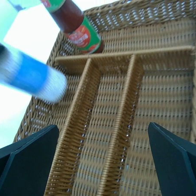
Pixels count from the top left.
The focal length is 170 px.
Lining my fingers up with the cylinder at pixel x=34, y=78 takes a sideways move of 10.1 centimetres to the left.
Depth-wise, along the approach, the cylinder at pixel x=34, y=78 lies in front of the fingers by 10.8 centimetres.
